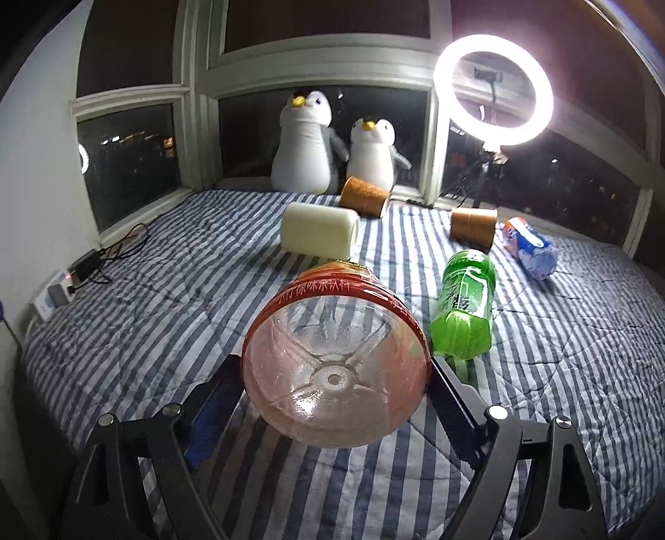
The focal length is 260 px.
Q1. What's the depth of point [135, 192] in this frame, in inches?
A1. 21.4 in

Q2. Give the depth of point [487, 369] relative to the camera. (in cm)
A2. 21.1 cm

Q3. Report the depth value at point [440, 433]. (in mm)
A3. 165 mm

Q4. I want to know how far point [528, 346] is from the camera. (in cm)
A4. 22.9 cm

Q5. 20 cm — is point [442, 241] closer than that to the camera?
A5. no

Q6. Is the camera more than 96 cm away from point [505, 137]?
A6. no

